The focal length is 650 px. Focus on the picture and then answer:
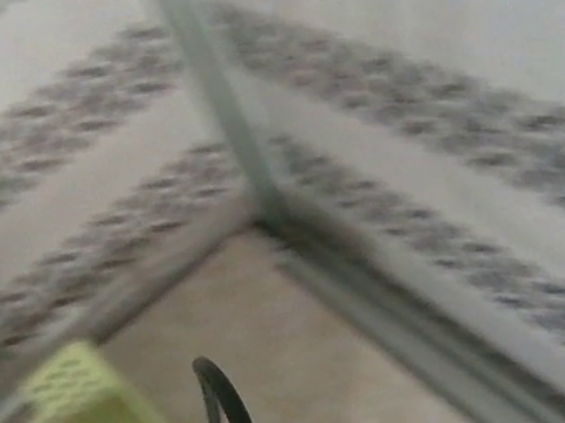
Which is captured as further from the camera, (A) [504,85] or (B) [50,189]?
(B) [50,189]

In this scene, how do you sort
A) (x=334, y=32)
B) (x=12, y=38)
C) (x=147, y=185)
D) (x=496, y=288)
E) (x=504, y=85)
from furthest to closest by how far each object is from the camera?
(x=147, y=185) → (x=12, y=38) → (x=496, y=288) → (x=334, y=32) → (x=504, y=85)

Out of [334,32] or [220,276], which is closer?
[334,32]

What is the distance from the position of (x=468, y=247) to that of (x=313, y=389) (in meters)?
0.170

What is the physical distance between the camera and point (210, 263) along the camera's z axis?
670mm

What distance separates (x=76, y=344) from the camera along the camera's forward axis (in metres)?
0.530

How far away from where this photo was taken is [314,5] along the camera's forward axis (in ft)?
1.361

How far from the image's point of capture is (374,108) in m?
0.439

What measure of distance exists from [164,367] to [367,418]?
203 millimetres

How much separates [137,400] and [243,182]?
11.30 inches

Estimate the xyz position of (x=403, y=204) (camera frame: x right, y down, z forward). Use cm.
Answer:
(9.1, -0.5, 49.6)

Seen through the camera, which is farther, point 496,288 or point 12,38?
point 12,38

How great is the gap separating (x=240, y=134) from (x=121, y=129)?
0.117 metres

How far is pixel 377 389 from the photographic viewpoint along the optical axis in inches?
19.80

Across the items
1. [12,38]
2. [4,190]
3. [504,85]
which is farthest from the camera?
[4,190]

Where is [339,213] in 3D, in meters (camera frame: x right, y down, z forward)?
(0.053, 0.003, 0.619)

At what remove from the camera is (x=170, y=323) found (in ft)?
2.061

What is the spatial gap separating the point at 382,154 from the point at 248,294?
0.712 feet

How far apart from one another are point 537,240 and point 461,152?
6.8 centimetres

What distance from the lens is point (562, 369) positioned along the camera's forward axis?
46.0cm

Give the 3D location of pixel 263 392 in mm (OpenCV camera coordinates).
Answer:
(-16, 151, 534)

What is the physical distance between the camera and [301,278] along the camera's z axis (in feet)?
2.033

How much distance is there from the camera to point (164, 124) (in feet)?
2.023
